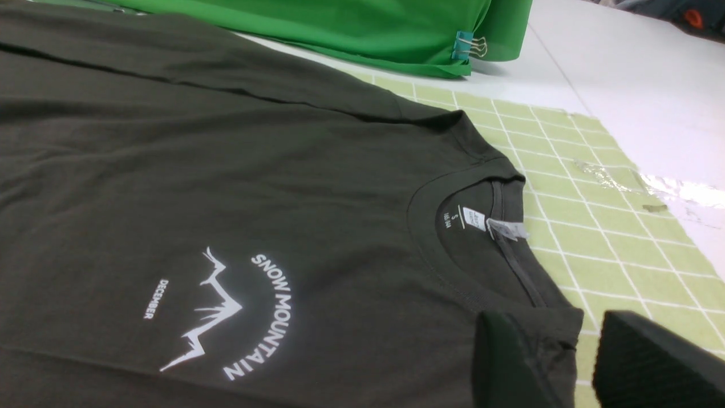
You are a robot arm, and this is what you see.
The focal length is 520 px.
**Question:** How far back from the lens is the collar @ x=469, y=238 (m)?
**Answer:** 0.388 meters

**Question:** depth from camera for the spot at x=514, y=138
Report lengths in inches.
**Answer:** 21.6 inches

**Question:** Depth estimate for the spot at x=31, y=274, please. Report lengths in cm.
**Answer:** 28.3 centimeters

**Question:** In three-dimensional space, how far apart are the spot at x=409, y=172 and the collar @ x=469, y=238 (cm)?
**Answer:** 8.8 centimeters

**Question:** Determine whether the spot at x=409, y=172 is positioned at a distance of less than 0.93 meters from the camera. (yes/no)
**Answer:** Yes

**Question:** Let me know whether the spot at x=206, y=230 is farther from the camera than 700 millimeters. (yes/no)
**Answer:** No

